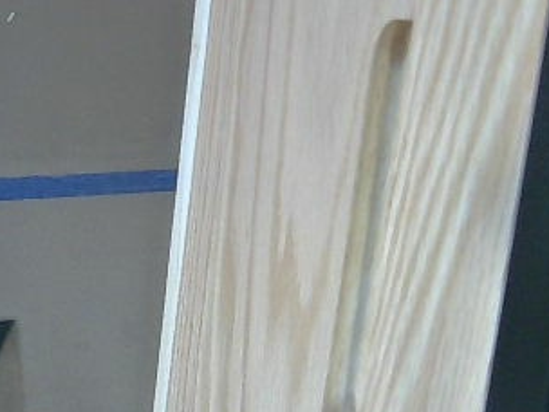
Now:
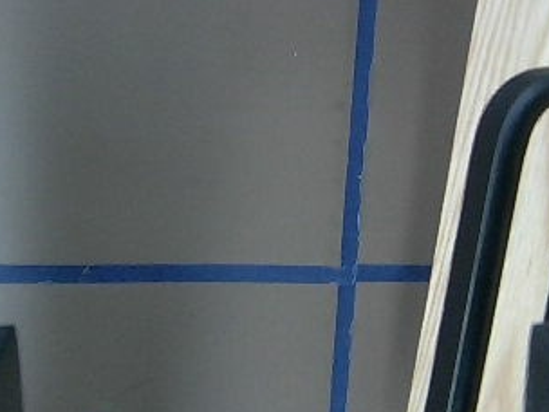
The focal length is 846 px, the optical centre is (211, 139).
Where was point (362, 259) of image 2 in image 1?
out of view
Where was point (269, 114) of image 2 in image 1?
out of view
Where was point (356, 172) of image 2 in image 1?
out of view
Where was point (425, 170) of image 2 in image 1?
out of view
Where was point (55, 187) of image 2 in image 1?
out of view
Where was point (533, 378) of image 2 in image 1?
on the gripper
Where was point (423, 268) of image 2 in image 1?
out of view
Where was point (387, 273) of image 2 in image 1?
out of view
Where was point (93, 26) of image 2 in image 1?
out of view
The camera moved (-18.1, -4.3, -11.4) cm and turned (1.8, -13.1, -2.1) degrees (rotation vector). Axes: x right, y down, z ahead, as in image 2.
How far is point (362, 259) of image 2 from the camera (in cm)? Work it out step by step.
Match in image 1: out of view, so can't triangulate
Depth by eye ≈ 45.4 cm
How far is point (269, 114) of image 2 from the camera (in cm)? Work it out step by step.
Match in image 1: out of view, so can't triangulate
Depth by eye ≈ 43.5 cm
